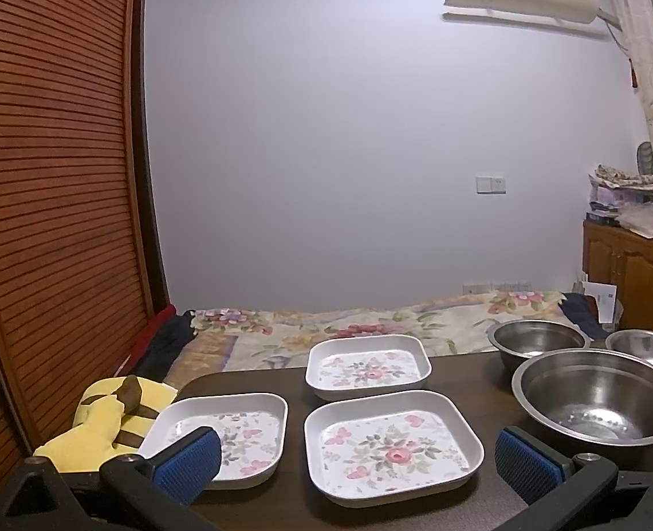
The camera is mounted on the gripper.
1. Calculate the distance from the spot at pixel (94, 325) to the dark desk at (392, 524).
Roughly 101.7 cm
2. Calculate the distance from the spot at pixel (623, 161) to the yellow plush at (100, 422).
Roughly 270.4 cm
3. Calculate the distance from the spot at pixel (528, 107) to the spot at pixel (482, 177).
Roughly 50.0 cm
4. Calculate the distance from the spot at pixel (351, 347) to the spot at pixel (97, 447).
Roughly 39.2 cm
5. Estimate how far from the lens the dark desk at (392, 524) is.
Roughly 26.9 cm
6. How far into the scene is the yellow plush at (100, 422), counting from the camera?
Roughly 54.0 cm
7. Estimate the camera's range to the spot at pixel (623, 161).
Roughly 203.1 cm
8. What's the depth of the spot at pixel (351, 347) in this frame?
Roughly 58.2 cm
